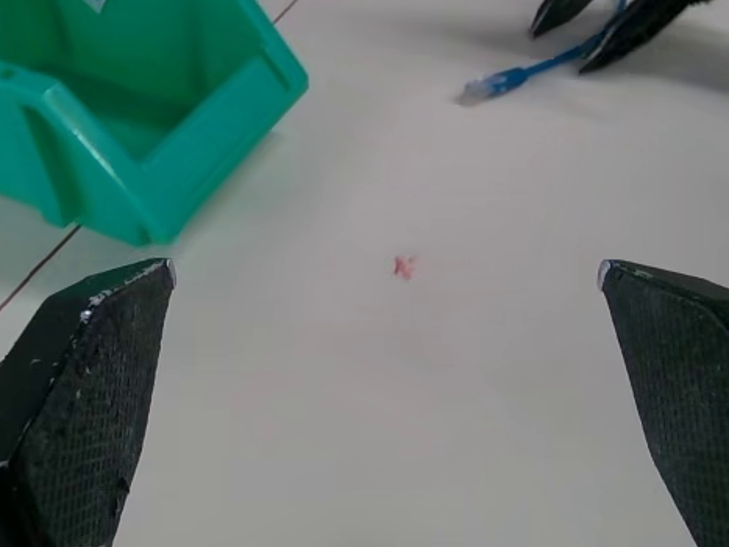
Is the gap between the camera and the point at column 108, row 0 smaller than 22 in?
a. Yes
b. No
a
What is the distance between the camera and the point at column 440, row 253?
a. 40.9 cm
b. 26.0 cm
b
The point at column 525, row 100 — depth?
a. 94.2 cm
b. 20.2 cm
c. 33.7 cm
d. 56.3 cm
c
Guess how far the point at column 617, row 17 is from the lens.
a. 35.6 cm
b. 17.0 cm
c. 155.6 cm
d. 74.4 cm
a
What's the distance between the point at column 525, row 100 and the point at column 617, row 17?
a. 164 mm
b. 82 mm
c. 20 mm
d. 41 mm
b
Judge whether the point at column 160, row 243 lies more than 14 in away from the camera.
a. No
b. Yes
a
